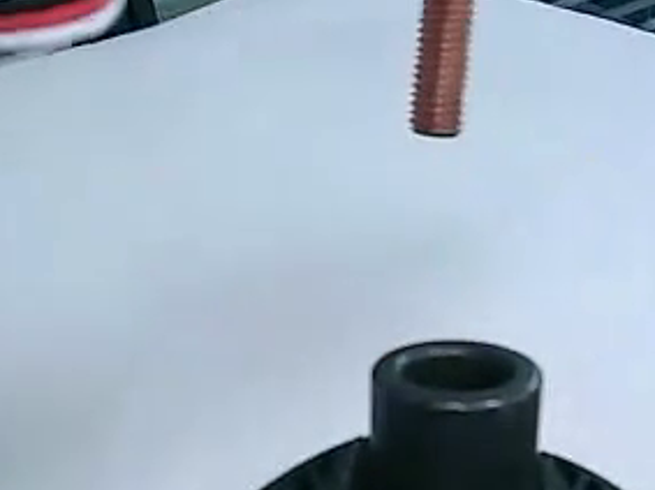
Query: Is the black sleeve at x=454, y=417 nearer to the camera than pixel x=160, y=109, or the other way round?
Result: The black sleeve at x=454, y=417
Query: Tell me how far into the scene pixel x=177, y=211 sits, measured from the camera. (Unit: mm)
Result: 408 mm
Query: Check if pixel x=450, y=220 is closer to camera than pixel x=614, y=56. True or false?
Result: True
Query: Measure pixel x=450, y=220 to the black sleeve at x=454, y=417, straight line. (Unit: mm)
Result: 271 mm
Query: What distance separates pixel x=195, y=350 from pixel x=160, y=109 (mm)?
Result: 196 mm
